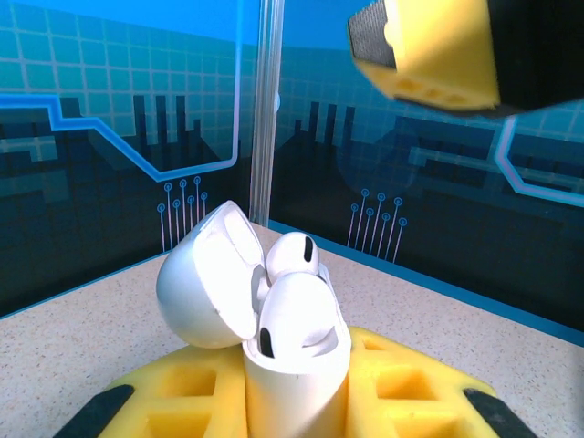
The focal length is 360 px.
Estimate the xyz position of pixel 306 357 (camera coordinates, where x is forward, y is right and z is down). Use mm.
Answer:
(64, 3, 25)

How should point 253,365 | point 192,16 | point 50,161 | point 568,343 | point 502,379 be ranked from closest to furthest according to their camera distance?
point 253,365, point 502,379, point 50,161, point 568,343, point 192,16

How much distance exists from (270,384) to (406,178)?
0.689 meters

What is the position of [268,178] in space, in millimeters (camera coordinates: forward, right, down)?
(885, -58, -100)

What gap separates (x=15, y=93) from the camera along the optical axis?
0.456 meters

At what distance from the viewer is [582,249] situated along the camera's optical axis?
0.565 metres

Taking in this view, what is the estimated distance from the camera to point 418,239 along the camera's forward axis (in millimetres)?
719

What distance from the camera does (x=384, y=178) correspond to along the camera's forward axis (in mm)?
728

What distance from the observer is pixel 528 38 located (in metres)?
0.130

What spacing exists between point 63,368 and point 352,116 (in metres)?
0.639

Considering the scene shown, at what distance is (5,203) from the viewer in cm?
47.9

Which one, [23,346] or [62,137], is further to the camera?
[62,137]

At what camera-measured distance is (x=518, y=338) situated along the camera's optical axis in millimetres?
547

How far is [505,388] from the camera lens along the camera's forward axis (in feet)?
1.484

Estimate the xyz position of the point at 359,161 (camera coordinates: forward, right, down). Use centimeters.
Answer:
(75.0, 14.2, -12.1)

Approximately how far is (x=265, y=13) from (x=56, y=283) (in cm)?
65.4

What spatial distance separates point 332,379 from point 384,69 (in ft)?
0.331

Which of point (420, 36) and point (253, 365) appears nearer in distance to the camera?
point (253, 365)

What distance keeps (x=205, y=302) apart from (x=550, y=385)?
1.891ft

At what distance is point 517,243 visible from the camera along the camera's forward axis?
24.26 inches

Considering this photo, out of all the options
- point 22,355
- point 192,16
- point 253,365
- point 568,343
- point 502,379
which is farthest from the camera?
point 192,16

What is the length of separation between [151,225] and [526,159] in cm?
67.5
